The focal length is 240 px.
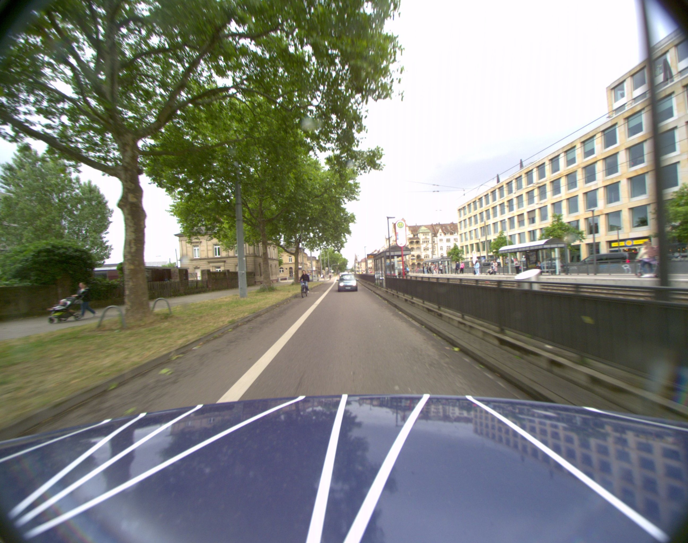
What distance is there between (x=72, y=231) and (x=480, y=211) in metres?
74.7

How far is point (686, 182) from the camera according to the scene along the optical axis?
24865mm

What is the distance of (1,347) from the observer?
6.59 metres

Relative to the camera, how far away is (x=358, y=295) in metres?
16.7

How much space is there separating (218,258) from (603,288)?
4609 cm

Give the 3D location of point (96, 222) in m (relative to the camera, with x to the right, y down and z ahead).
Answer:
(-25.38, -5.24, 24.62)

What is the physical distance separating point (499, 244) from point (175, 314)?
50.7 metres

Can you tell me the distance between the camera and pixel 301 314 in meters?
10.2

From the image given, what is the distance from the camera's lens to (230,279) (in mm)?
32310

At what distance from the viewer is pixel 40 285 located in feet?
40.9

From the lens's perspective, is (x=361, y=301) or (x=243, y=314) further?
(x=361, y=301)

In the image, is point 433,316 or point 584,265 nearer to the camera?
point 433,316

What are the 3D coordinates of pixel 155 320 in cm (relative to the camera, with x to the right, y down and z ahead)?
(-626, 155, 799)

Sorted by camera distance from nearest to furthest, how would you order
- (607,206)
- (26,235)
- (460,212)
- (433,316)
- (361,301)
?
1. (433,316)
2. (361,301)
3. (26,235)
4. (607,206)
5. (460,212)

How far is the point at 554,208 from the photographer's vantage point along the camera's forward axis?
40.8 meters

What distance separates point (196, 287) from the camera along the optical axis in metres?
24.9

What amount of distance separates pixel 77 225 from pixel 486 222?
2502 inches

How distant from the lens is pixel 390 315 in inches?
360

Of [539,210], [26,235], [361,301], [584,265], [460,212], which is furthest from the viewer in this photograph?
[460,212]

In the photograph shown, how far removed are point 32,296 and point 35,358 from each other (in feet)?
36.1

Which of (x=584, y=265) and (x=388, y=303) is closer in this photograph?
(x=388, y=303)

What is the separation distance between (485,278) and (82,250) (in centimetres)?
3017

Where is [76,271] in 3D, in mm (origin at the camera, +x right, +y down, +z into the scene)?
(-15264, -136, 13698)
